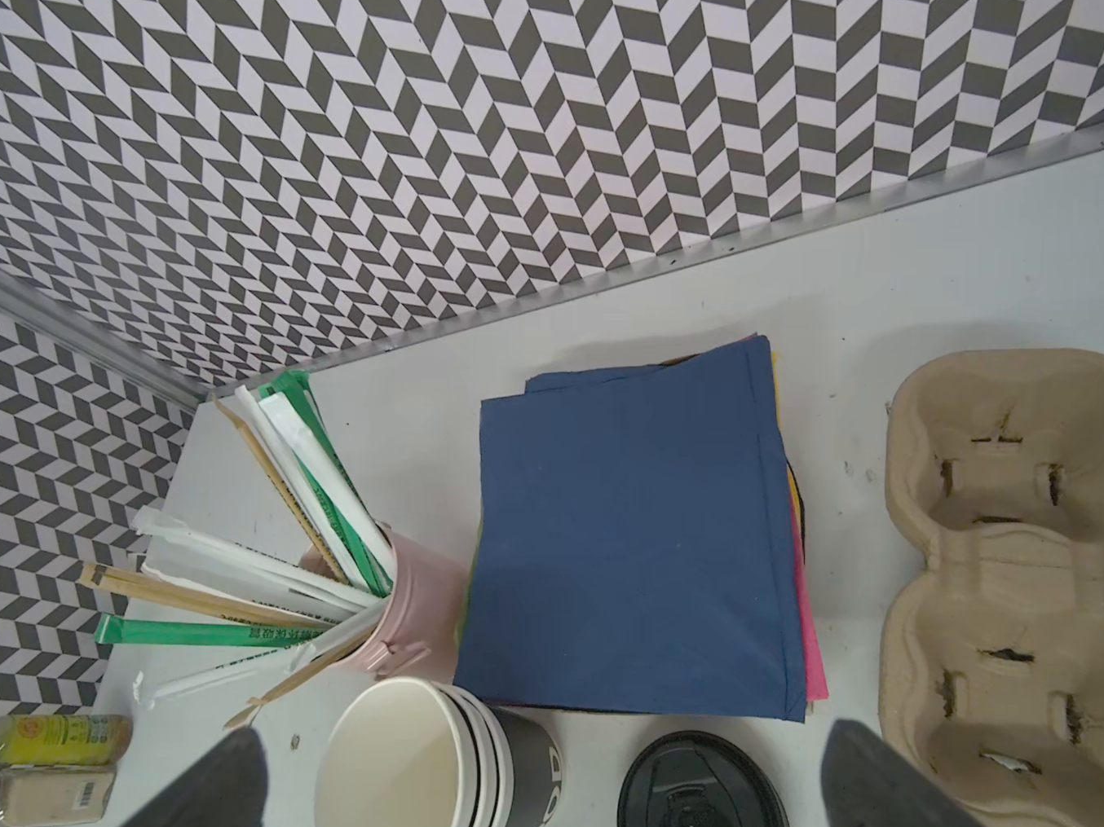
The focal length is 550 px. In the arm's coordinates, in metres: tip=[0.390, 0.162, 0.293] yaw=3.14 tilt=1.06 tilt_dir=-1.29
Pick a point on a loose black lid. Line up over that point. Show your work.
Loose black lid: at (704, 820)
Spot straight below the gripper: (713, 775)
Offset right in the picture ~ -0.008 m
Offset up in the picture ~ -0.019 m
Picture right, in the arm's axes = (cos(yaw), sin(yaw)) = (cos(3.14), sin(3.14)) = (-1.000, 0.002)
Picture up, in the arm's axes = (-sin(yaw), cos(yaw)) = (-0.002, -1.000)
Move = offset right * picture right + offset up * picture up = -0.008 * (-1.000, 0.002) + (-0.019) * (-0.002, -1.000) = (0.008, 0.019) m
New position = tip + move = (0.390, 0.162) + (0.008, 0.019) = (0.398, 0.181) m
Distance to move = sqrt(0.008**2 + 0.019**2) = 0.021 m
Already lined up (within 0.02 m)? 0.021 >= 0.02, so no
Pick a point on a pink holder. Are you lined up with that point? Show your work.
Pink holder: at (423, 609)
Spot straight below the gripper: (713, 775)
Offset right in the picture ~ -0.160 m
Offset up in the picture ~ 0.087 m
Picture right, in the arm's axes = (cos(yaw), sin(yaw)) = (cos(3.14), sin(3.14)) = (-1.000, 0.002)
Picture up, in the arm's axes = (-sin(yaw), cos(yaw)) = (-0.002, -1.000)
Move = offset right * picture right + offset up * picture up = -0.160 * (-1.000, 0.002) + 0.087 * (-0.002, -1.000) = (0.160, -0.087) m
New position = tip + move = (0.390, 0.162) + (0.160, -0.087) = (0.550, 0.075) m
Distance to move = sqrt(0.160**2 + (-0.087)**2) = 0.182 m
Lined up (within 0.02 m)? 0.182 >= 0.02, so no
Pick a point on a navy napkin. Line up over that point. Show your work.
Navy napkin: at (631, 547)
Spot straight below the gripper: (713, 775)
Offset right in the picture ~ -0.023 m
Offset up in the picture ~ 0.111 m
Picture right, in the arm's axes = (cos(yaw), sin(yaw)) = (cos(3.14), sin(3.14)) = (-1.000, 0.002)
Picture up, in the arm's axes = (-sin(yaw), cos(yaw)) = (-0.002, -1.000)
Move = offset right * picture right + offset up * picture up = -0.023 * (-1.000, 0.002) + 0.111 * (-0.002, -1.000) = (0.023, -0.111) m
New position = tip + move = (0.390, 0.162) + (0.023, -0.111) = (0.413, 0.051) m
Distance to move = sqrt(0.023**2 + (-0.111)**2) = 0.113 m
Already lined up (within 0.02 m)? 0.113 >= 0.02, so no
